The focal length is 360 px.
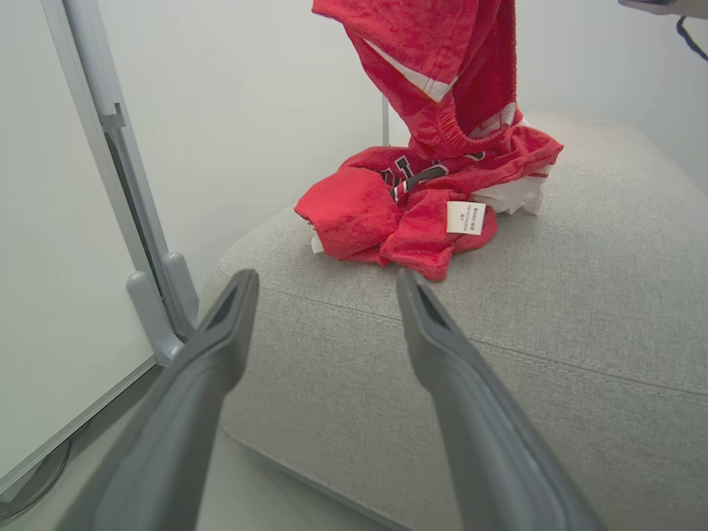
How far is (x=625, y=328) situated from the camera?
243 mm

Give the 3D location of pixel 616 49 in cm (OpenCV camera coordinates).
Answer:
(73.0, -60.0, 97.2)

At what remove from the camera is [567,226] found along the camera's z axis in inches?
13.31

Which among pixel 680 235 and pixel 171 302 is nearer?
pixel 680 235

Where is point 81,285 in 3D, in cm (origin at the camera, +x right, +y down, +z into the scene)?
(-40.3, 2.9, 51.0)

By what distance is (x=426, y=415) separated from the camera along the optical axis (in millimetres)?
275

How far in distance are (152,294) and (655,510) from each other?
67.8 cm

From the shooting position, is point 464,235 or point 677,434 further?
point 464,235

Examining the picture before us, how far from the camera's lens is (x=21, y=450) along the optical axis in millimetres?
464

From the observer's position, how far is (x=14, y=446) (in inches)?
17.94

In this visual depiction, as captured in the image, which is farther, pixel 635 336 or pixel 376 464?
pixel 376 464

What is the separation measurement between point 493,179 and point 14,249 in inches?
22.22

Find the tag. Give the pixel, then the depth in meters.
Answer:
(464, 217), 0.283 meters

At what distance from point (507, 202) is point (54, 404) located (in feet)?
2.155

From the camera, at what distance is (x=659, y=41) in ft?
3.021

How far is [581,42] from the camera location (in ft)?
3.293

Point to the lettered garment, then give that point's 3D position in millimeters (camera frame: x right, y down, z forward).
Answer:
(405, 214), at (47, -46, 323)

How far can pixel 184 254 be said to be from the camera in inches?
26.56

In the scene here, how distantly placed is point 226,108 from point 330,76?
1.445 ft

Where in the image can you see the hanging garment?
[450, 67]
